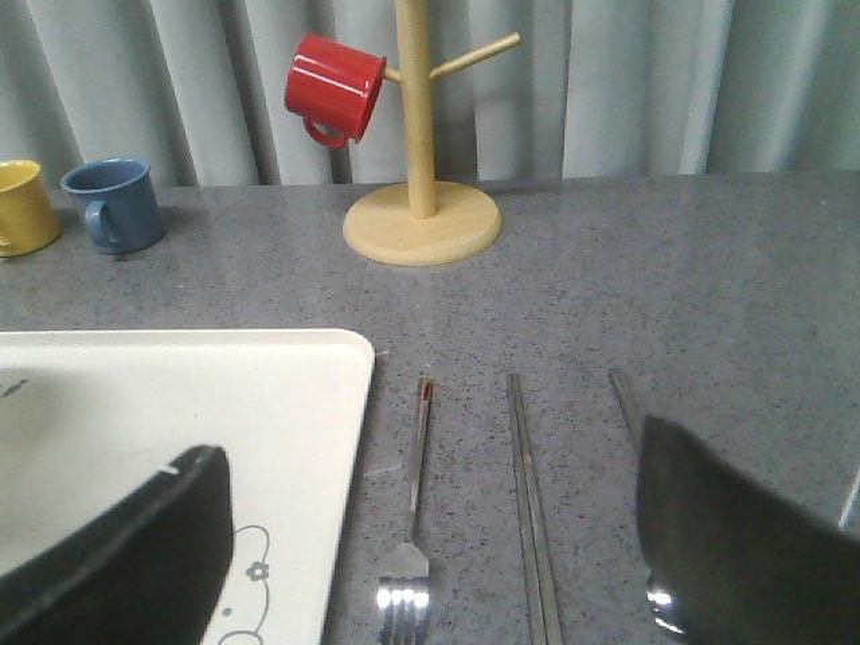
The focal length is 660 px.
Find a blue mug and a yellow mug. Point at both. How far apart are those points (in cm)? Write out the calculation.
Blue mug: pixel (118, 204), depth ≈ 58.6 cm
Yellow mug: pixel (24, 206), depth ≈ 60.6 cm
Offset across the image ≈ 9.4 cm
Depth offset = 60.6 - 58.6 = 2.0 cm
Distance = √(offset across the image² + depth offset²) = √(9.4² + 2.0²) = 9.6 cm
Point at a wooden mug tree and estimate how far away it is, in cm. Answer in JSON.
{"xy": [421, 188], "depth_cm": 60.2}
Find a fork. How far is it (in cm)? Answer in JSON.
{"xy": [410, 538], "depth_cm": 34.9}
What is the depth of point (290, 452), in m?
0.403
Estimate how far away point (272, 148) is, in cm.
71.7
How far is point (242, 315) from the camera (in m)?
0.523
